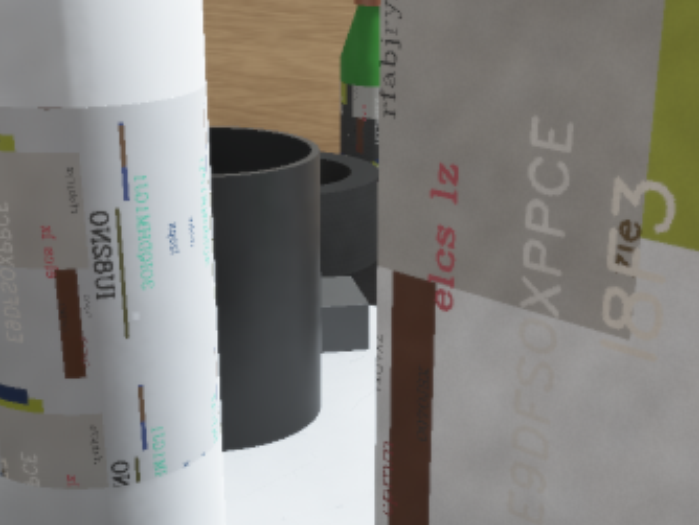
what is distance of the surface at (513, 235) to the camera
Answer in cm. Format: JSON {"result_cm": 27.5}
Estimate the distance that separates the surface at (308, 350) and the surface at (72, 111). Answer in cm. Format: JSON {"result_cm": 18.1}
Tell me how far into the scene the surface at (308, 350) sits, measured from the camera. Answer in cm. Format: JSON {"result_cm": 47.5}
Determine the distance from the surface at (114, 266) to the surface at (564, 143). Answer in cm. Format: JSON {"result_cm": 13.4}
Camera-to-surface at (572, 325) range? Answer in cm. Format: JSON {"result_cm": 26.9}
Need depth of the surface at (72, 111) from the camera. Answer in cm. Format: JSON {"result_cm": 31.8}
